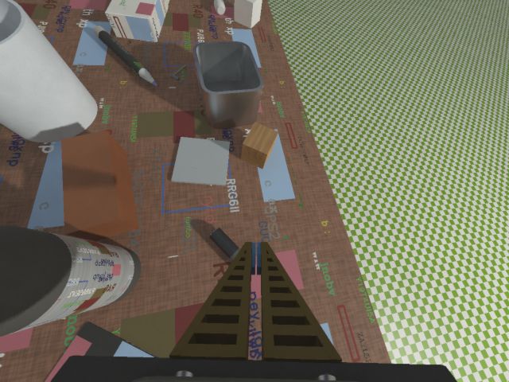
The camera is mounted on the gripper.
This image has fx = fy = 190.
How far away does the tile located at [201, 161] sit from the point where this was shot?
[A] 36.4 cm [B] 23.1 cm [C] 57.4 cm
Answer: B
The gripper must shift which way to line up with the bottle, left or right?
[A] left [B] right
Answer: A
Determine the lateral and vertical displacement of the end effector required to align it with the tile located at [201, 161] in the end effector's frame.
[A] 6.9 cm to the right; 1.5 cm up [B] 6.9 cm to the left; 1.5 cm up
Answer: B
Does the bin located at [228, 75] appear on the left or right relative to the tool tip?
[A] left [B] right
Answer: A
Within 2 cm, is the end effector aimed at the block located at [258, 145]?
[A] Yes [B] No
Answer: B
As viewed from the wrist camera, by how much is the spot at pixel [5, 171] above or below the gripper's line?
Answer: 1.3 cm up
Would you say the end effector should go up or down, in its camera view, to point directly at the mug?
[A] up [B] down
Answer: A
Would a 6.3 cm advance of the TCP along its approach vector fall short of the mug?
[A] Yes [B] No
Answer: A
